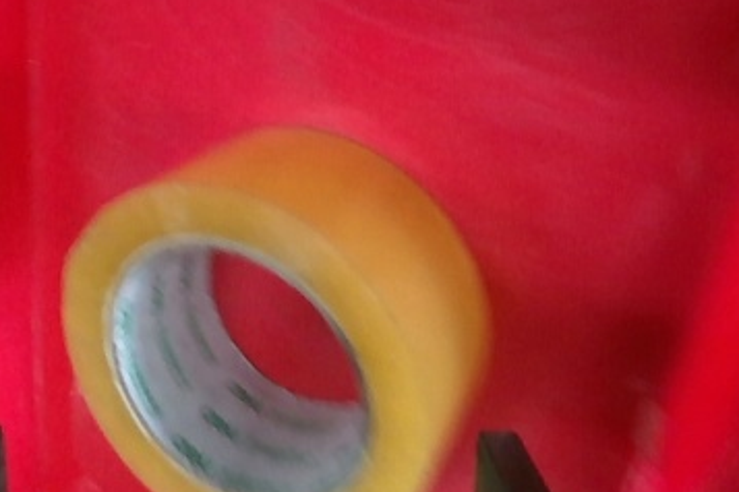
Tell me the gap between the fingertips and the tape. My estimate: 3.9 inches.
